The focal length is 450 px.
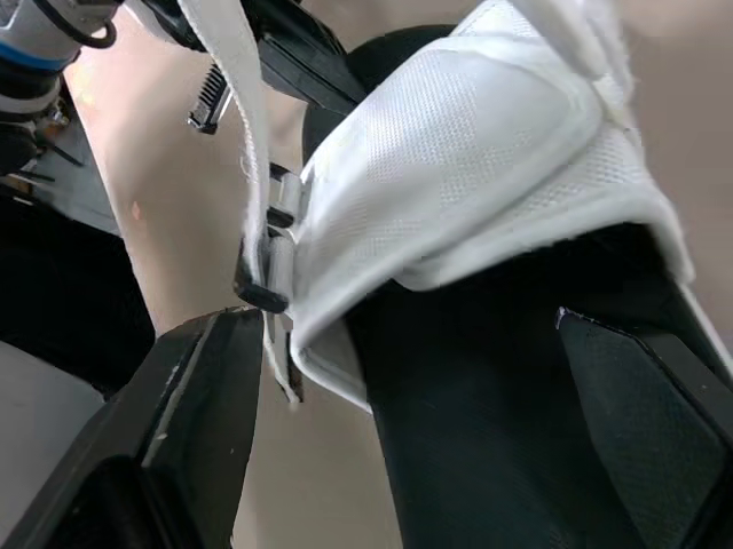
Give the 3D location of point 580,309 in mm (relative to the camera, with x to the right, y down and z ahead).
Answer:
(43, 6, 90)

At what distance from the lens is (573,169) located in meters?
0.086

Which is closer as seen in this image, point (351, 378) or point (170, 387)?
point (170, 387)

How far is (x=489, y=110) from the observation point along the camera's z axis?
0.101 m

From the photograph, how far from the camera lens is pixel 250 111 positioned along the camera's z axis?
0.091 meters

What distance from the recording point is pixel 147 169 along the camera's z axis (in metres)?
0.326

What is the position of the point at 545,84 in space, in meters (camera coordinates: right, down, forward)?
(0.038, -0.042, 0.095)

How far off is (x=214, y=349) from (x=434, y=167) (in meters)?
0.062

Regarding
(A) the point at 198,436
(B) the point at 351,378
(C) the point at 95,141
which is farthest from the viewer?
(C) the point at 95,141

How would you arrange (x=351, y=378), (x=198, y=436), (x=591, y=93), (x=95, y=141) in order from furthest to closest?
(x=95, y=141), (x=351, y=378), (x=591, y=93), (x=198, y=436)

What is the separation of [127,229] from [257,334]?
27.8 centimetres

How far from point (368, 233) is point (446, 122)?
1.29 inches

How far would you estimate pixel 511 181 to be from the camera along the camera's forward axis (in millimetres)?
90

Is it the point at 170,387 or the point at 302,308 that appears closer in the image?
the point at 170,387

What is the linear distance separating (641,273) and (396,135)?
0.214ft

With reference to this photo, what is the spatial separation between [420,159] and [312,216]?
0.120ft

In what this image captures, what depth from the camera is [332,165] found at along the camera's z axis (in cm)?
13.5

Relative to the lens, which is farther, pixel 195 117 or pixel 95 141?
pixel 95 141

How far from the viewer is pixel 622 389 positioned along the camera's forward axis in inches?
3.04

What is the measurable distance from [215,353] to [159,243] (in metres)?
0.250

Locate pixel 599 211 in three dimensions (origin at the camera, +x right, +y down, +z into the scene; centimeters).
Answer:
(4.4, -1.3, 8.3)

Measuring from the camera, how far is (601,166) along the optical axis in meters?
0.084

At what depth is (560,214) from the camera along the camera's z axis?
8.5 cm
